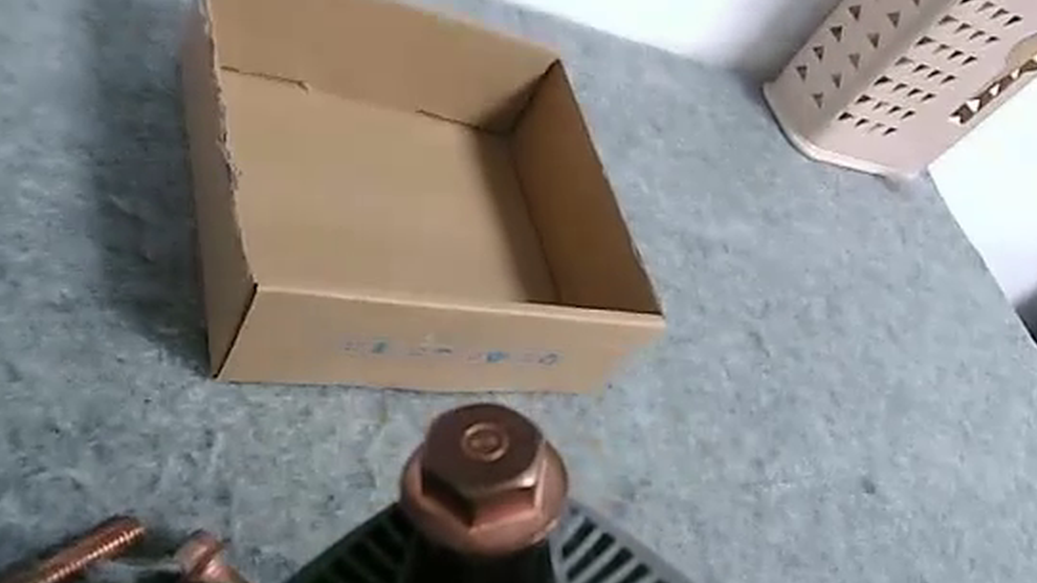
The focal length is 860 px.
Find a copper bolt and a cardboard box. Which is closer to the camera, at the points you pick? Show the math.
Copper bolt: at (483, 488), depth: about 10.6 cm
Cardboard box: at (410, 216), depth: about 34.9 cm
Depths: 10.6 < 34.9
Answer: copper bolt
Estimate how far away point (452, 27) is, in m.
0.349
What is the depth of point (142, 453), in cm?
24.4
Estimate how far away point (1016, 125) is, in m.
0.681
